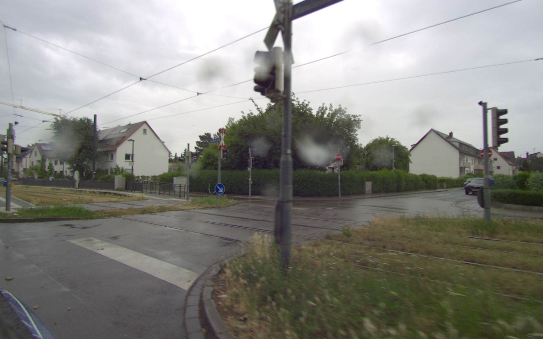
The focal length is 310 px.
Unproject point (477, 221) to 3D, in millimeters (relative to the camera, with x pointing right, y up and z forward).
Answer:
(5811, -1417, 8625)

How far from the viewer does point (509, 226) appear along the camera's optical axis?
8534mm

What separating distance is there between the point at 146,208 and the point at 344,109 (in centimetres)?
1721

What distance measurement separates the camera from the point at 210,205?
15.8m

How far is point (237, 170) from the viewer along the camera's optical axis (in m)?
31.7

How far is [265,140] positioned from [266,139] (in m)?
0.50

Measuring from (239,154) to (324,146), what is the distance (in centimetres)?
765

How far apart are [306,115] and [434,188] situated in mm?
25626

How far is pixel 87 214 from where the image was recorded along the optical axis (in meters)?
10.9

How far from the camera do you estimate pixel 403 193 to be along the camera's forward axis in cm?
3111

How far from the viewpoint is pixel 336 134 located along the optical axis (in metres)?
25.7

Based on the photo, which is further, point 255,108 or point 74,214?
point 255,108

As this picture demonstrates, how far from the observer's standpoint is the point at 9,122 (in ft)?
43.5

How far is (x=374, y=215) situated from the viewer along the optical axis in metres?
10.4

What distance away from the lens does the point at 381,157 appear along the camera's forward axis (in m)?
37.2

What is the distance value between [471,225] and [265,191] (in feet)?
57.6

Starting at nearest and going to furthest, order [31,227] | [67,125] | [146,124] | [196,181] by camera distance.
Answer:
[31,227], [196,181], [67,125], [146,124]

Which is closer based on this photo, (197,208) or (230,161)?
(197,208)

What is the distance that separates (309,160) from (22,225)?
821 inches

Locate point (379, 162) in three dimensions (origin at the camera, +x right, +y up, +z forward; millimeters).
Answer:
(13358, 824, 37899)

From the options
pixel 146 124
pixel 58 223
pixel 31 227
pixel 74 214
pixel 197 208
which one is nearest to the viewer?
pixel 31 227

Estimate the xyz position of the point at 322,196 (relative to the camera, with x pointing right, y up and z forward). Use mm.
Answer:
(3928, -2012, 23656)

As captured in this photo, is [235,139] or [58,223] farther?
[235,139]
